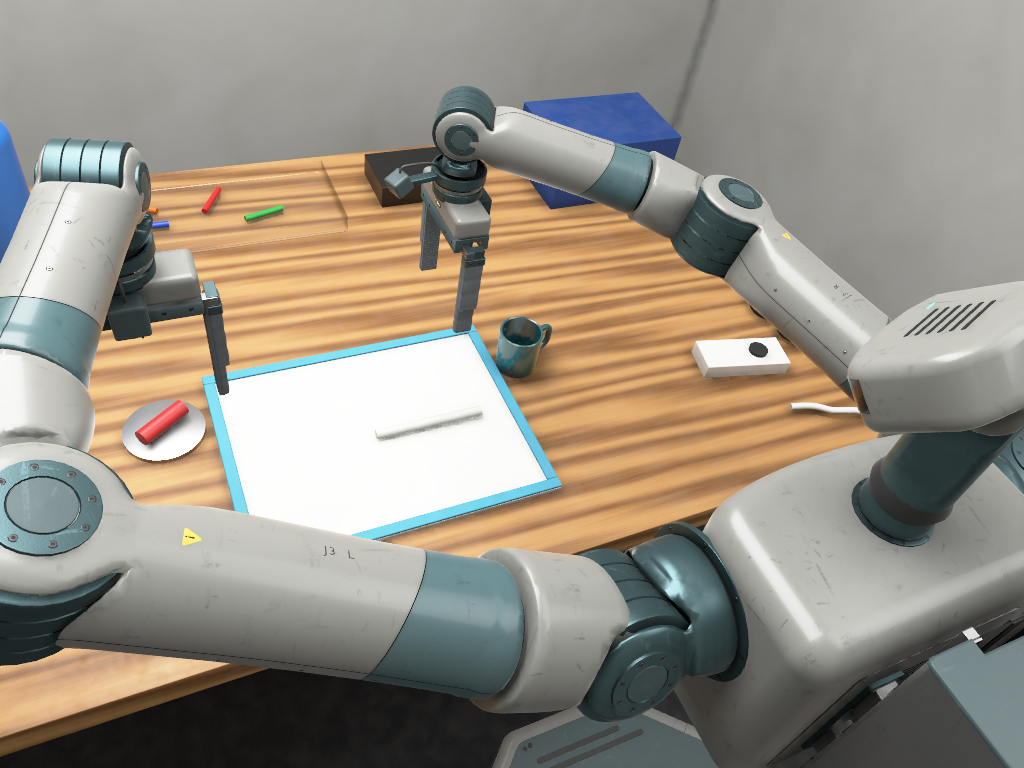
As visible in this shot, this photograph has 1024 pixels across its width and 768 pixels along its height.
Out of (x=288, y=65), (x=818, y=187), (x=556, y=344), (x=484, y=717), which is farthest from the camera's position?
(x=818, y=187)

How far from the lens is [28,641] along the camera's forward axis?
1.433ft

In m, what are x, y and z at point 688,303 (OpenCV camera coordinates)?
(0.359, -0.164, 1.651)

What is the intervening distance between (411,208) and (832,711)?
4.359 ft

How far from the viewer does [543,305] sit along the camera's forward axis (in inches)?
62.31

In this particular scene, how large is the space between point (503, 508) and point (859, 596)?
690mm

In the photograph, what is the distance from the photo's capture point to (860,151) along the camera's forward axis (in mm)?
2525

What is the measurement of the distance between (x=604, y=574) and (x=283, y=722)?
1.304m

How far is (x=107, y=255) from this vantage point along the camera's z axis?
1.942ft

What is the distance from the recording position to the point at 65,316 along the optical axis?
529 mm

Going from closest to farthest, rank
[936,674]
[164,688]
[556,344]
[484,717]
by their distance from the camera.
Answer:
[936,674], [164,688], [556,344], [484,717]

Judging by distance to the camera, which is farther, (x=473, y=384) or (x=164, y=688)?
(x=473, y=384)

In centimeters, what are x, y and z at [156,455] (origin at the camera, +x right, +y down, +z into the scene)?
(-53.1, 10.7, 121.3)

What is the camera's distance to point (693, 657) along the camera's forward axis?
64.1cm

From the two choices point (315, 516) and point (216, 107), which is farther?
point (216, 107)

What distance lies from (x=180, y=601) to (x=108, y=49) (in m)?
2.308

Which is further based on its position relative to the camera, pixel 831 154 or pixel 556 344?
pixel 831 154

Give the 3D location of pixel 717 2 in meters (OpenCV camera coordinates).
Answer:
(0.751, -1.394, 2.967)

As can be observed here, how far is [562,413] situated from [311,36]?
5.584 ft

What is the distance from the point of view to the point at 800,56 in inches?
104.90

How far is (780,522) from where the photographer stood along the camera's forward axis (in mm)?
655

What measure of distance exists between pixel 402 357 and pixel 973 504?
946mm

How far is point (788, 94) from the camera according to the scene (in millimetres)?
2746
